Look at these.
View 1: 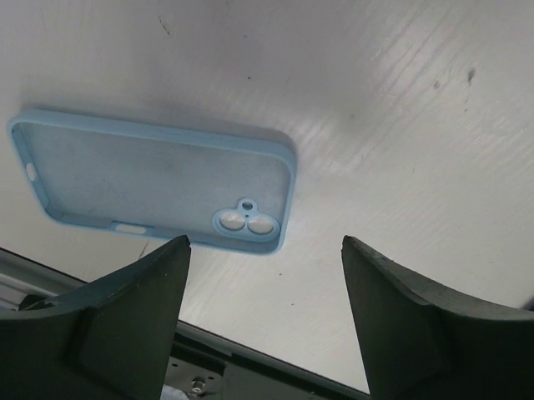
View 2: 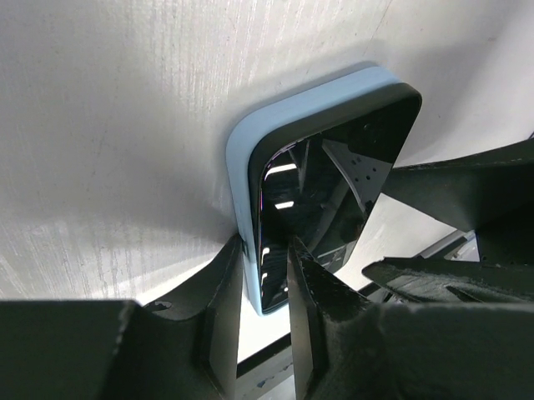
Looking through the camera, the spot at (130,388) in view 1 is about 3.4 in away.
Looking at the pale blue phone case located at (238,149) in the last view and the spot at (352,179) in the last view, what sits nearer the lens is the pale blue phone case located at (238,149) in the last view.
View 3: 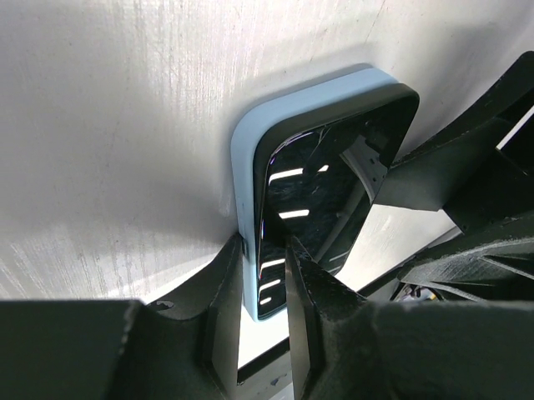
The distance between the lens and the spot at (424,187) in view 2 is 7.0 in.
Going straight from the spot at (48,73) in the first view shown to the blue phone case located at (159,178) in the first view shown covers 2.8 in.
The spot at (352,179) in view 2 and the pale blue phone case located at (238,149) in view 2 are 2.2 in apart.
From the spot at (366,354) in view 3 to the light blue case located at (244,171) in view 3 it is 3.2 in.
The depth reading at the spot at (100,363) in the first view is 2.9 in.
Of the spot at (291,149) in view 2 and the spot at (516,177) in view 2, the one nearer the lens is the spot at (291,149) in view 2.
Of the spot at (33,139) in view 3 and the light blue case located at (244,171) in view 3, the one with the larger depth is the light blue case located at (244,171) in view 3.
